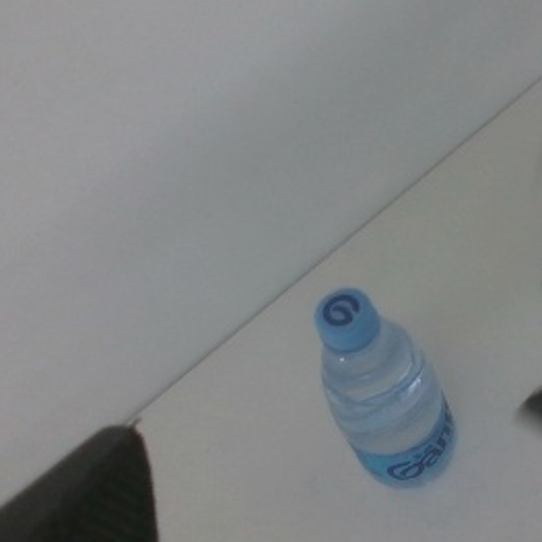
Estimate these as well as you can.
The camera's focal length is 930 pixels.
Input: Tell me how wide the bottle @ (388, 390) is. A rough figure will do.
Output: Maybe 6 centimeters.
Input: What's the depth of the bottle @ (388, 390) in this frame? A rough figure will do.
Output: Approximately 52 centimeters.
